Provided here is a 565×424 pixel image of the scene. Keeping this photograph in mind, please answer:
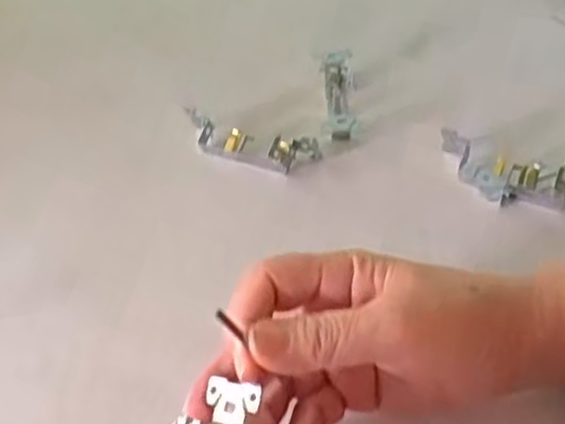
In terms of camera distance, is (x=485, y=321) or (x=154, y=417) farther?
(x=154, y=417)

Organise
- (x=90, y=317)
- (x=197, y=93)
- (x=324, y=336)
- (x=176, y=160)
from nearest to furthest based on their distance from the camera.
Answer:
(x=324, y=336)
(x=90, y=317)
(x=176, y=160)
(x=197, y=93)

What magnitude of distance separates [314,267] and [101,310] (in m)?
0.16

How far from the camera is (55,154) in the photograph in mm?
539

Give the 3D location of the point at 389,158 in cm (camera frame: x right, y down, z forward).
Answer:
(7.7, -3.9, 52.2)

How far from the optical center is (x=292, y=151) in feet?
1.68

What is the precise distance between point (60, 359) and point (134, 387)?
1.87 inches

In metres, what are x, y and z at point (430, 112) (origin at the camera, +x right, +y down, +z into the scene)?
(0.117, -0.078, 0.569)

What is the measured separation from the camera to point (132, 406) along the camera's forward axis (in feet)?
1.29

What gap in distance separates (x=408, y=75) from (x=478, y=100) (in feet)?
0.19

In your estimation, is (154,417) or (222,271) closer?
(154,417)

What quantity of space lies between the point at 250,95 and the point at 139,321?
23.2 cm

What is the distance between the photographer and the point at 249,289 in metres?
0.32

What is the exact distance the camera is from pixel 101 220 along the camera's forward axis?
487 millimetres

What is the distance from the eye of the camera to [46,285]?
44.5 centimetres

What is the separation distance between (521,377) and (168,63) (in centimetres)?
38.6

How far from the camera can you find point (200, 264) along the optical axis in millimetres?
463

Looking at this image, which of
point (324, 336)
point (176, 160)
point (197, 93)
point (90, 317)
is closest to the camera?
point (324, 336)

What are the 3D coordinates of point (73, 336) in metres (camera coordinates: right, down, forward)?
(-0.121, 0.071, 0.419)

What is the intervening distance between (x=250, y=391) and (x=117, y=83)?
35.0 cm

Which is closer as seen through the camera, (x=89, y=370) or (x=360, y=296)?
(x=360, y=296)

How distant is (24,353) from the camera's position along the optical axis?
1.353 feet

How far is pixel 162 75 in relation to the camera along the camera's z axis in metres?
0.59
